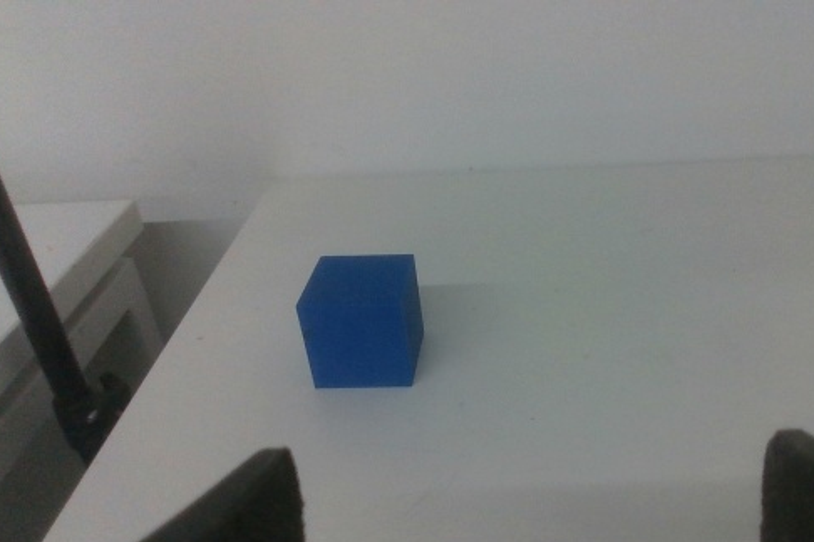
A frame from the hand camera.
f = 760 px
the blue cube located at (359,301) left-right offset: Left by 0.08 metres.
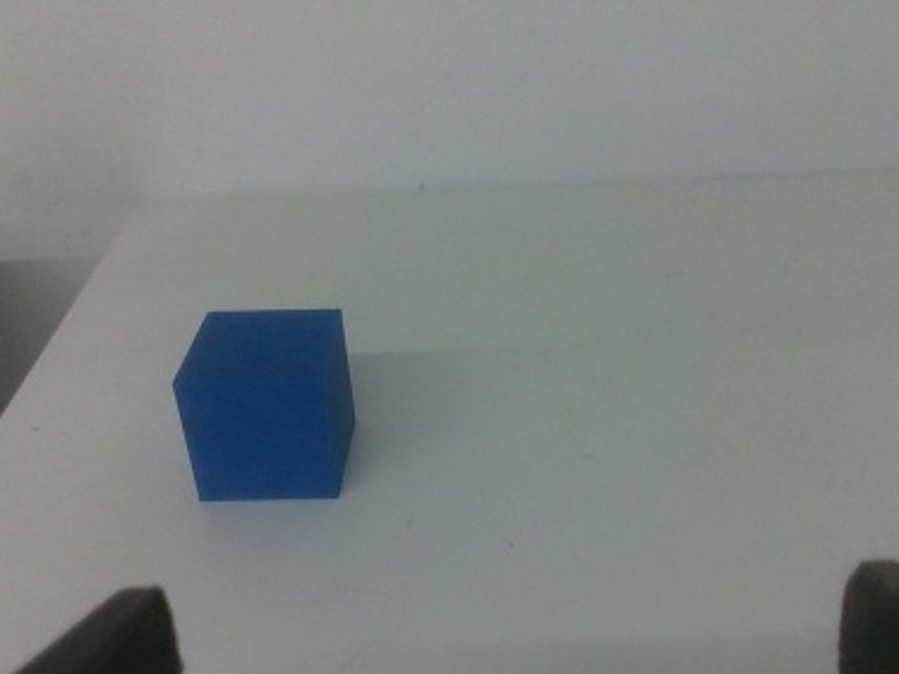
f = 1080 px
the blue cube located at (262,377) left-right offset: Left by 0.08 metres.
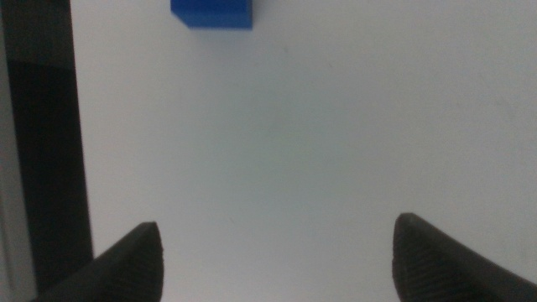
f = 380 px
the blue cube located at (210,13) left-right offset: Left by 0.04 metres.
